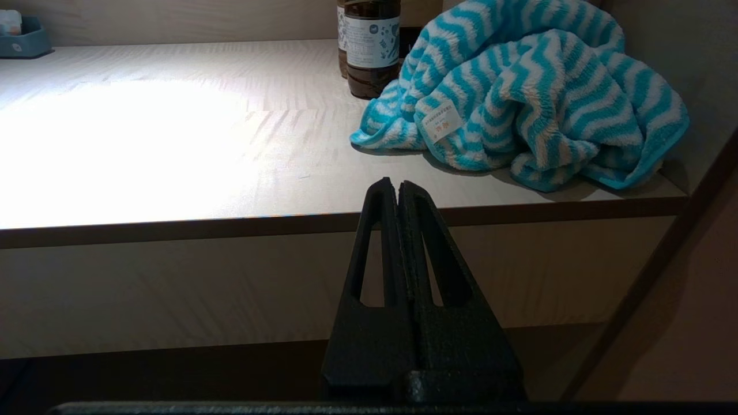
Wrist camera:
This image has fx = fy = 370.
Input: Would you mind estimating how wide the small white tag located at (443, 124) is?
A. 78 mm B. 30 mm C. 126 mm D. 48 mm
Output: B. 30 mm
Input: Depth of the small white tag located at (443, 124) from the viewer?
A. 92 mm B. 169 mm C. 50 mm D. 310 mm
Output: D. 310 mm
